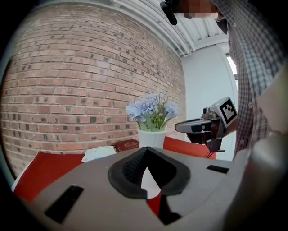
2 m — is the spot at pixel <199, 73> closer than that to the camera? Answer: yes
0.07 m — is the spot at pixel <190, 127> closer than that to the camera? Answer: no
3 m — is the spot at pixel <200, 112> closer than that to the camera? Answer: yes
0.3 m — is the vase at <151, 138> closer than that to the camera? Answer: yes
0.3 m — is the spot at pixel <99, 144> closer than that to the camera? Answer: no
